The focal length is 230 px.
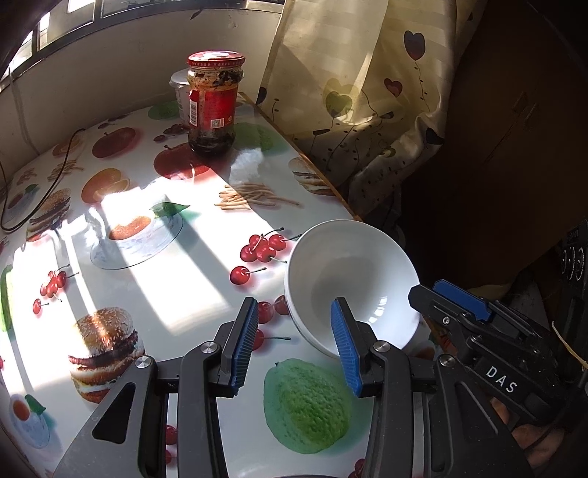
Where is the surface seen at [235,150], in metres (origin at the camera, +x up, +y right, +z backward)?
(0.133, -0.079, -0.288)

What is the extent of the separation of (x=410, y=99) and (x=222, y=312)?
545mm

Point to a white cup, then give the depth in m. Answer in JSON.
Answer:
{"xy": [178, 92], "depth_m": 0.242}

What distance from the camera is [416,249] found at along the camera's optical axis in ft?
2.763

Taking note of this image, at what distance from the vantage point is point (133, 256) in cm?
17.9

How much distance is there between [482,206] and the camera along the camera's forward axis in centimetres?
57.9

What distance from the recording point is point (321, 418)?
0.487ft

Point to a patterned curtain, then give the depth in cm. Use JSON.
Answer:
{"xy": [368, 92], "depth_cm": 35.7}

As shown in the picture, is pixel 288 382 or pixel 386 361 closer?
pixel 386 361

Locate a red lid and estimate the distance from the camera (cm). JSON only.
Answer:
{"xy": [216, 59], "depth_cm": 16.3}

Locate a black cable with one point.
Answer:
[51,191]

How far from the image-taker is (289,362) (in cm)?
17.0

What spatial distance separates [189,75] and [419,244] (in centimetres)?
93.7

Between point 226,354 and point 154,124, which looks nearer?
point 226,354

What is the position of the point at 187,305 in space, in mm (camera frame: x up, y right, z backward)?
(-49, -89, -173)

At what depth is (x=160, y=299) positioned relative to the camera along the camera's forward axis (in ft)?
0.552

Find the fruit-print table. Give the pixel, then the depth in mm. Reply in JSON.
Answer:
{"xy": [165, 294], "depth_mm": 172}

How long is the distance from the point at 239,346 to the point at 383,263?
148 mm

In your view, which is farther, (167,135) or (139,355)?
(167,135)

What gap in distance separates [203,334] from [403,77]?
0.568 m

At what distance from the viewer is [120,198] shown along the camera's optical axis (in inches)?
8.13

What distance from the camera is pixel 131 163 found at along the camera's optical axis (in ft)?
0.775
